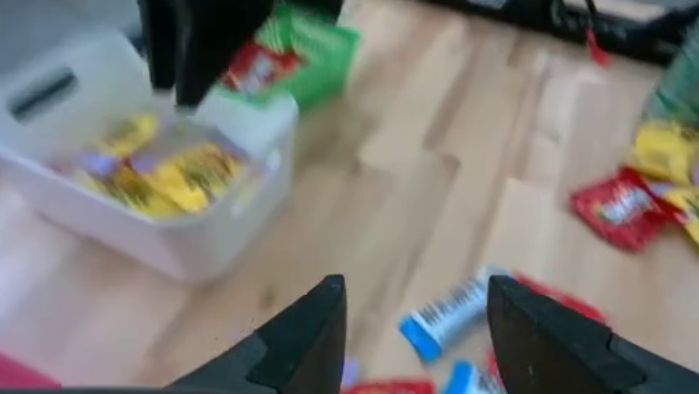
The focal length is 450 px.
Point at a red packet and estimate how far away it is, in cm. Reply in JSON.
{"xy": [617, 204], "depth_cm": 37.7}
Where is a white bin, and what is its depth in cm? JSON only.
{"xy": [46, 111], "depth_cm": 34.2}
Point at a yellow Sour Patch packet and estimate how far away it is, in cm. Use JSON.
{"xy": [124, 187], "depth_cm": 33.5}
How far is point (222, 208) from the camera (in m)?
0.272
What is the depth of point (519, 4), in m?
0.583
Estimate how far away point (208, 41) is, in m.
0.244
